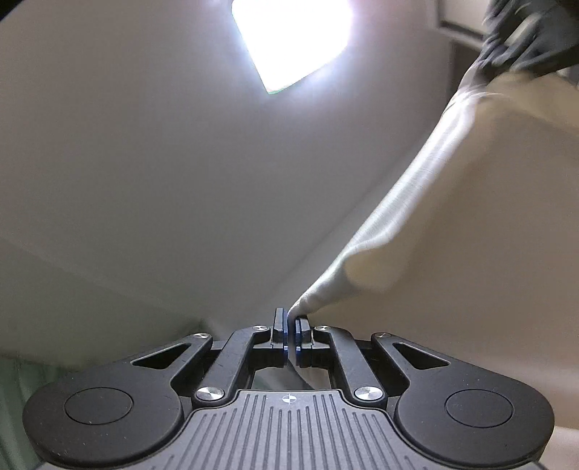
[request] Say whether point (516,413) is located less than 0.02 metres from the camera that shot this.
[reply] no
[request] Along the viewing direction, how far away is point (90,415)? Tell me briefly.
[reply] Around 0.047 metres.
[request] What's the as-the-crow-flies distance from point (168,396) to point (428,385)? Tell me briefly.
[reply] Roughly 0.065 metres in a straight line.
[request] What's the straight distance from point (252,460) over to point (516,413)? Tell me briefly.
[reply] 0.062 metres
